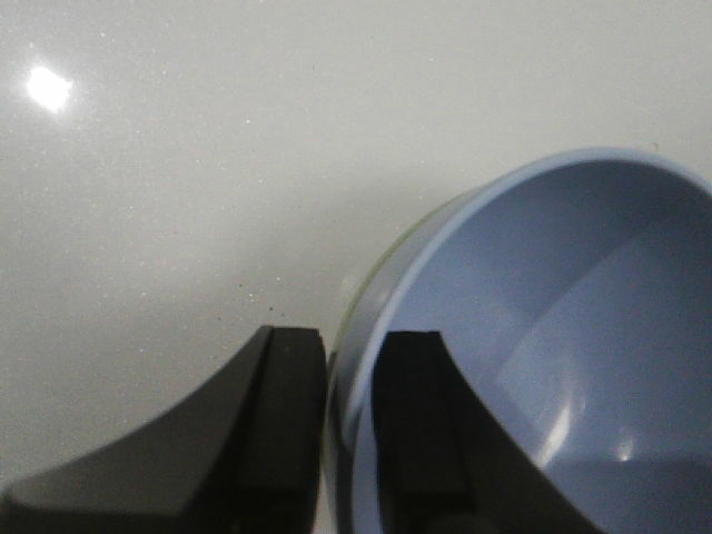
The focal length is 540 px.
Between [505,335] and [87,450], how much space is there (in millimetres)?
147

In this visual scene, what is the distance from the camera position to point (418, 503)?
70 mm

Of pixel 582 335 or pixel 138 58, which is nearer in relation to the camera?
pixel 582 335

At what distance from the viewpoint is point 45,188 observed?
0.194 metres

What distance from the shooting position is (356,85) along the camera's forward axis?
0.204 metres

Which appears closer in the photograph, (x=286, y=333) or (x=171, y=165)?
(x=286, y=333)

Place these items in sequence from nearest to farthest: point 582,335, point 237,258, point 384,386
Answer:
1. point 384,386
2. point 582,335
3. point 237,258

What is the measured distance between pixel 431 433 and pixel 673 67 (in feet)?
0.648

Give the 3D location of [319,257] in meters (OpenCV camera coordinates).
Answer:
(-0.013, 0.006, 0.197)

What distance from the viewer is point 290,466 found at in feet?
0.237

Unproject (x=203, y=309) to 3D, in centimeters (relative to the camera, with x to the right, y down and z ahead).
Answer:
(-5.5, 2.4, 19.4)

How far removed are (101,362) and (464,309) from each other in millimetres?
126

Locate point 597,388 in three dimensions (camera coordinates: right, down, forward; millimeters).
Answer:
(77, 47, 176)

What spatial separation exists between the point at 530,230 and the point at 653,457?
0.080m

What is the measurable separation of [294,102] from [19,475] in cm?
16.1

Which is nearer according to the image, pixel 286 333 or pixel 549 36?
pixel 286 333

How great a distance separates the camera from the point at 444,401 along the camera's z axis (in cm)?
9.0

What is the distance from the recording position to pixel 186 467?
6.5 centimetres

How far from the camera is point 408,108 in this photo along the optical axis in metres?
0.204

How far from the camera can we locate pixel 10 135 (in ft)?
0.636

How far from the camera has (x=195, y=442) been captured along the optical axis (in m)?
0.070

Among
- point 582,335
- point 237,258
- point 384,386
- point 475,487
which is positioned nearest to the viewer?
point 475,487

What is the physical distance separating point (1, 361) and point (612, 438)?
0.669ft
